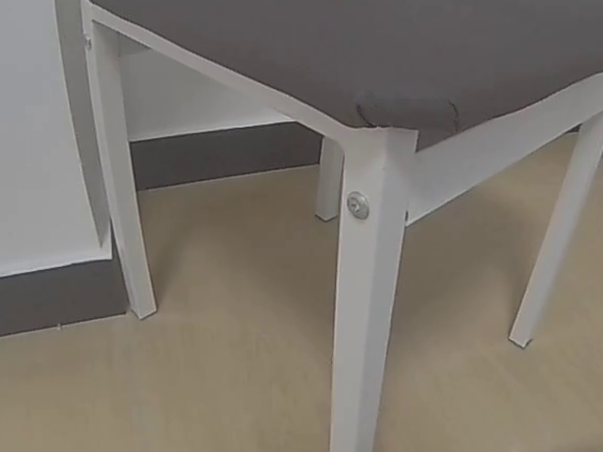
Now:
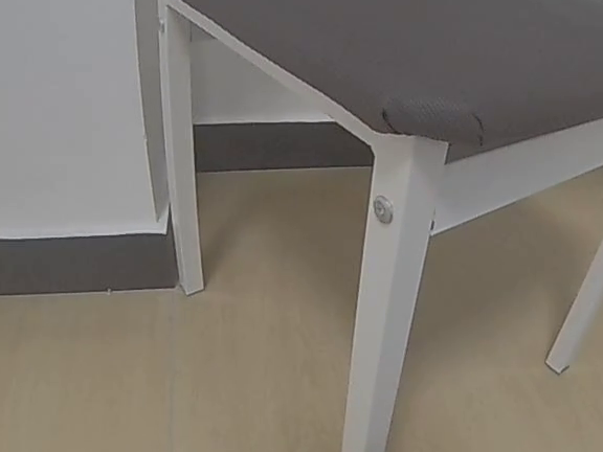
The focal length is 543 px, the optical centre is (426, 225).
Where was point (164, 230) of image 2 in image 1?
[110, 255]
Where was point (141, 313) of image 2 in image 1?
[96, 344]
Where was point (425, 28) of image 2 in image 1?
[375, 19]
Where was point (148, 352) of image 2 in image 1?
[110, 382]
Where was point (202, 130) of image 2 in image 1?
[138, 147]
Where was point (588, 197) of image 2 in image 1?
[533, 172]
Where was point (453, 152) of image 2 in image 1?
[423, 140]
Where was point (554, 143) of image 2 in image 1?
[510, 122]
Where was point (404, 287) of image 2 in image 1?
[383, 280]
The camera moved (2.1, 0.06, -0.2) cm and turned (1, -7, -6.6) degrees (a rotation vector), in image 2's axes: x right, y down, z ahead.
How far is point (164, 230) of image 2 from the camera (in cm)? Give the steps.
In image 1: (110, 255)
Lens distortion: too large to triangulate
Estimated depth ≈ 61.9 cm
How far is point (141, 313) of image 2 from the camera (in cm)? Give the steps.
In image 1: (96, 344)
Lens distortion: too large to triangulate
Estimated depth ≈ 63.2 cm
